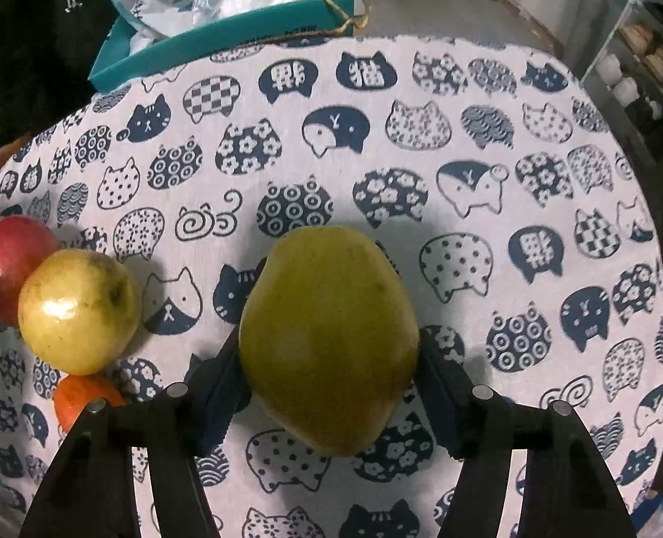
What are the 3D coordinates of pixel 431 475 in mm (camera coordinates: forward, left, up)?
(114, -50, -103)

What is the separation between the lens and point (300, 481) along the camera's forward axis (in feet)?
0.386

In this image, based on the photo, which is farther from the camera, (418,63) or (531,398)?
(418,63)

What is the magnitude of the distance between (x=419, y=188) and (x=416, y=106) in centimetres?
5.8

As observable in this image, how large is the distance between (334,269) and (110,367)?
0.508 ft

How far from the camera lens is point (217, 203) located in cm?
15.6

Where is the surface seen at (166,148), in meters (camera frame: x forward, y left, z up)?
(0.161, 0.109, 0.079)

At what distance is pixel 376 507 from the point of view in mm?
110

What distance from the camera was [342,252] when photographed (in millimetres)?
93

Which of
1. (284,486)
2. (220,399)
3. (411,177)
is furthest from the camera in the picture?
(411,177)

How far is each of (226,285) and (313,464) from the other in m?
0.102

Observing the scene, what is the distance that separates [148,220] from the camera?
155 millimetres

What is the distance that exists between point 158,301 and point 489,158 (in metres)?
0.213

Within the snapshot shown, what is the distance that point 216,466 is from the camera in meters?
0.120

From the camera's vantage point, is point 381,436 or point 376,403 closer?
point 376,403

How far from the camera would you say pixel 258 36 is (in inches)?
10.11

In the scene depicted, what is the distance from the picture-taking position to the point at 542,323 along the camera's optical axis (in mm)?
129

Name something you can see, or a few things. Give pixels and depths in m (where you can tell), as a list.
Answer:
- cat-print tablecloth [485,218]: 0.147 m
- red apple [10,271]
- green pear [328,337]: 0.081 m
